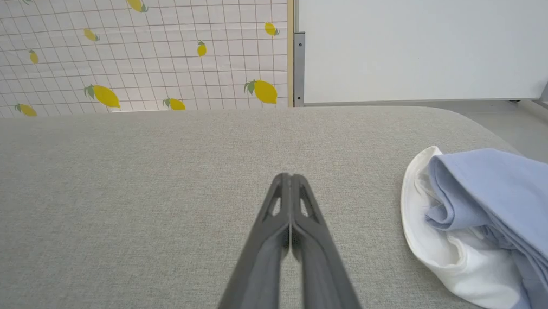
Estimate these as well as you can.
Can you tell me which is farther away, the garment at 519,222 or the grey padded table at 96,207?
grey padded table
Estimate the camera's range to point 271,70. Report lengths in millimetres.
954
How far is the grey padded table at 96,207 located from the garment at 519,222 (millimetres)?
382
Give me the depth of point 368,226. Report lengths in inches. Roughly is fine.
10
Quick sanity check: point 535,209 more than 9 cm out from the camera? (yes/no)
yes
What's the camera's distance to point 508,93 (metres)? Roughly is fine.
1.19
